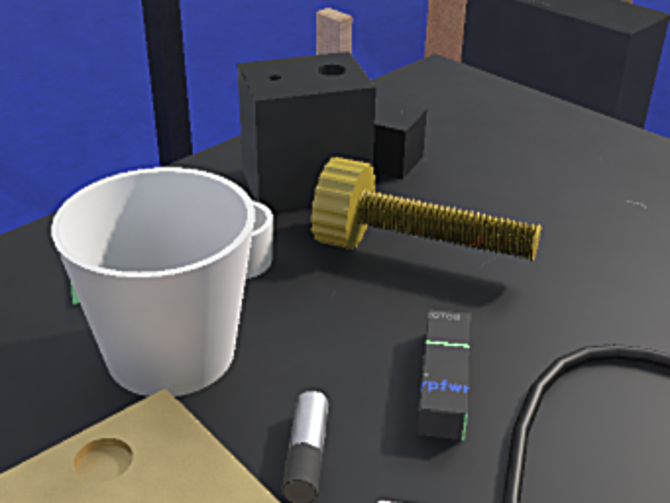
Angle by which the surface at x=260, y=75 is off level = 1 degree
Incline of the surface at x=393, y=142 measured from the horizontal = 89 degrees
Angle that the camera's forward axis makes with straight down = 55 degrees
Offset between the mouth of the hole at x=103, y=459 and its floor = 0.004 meters
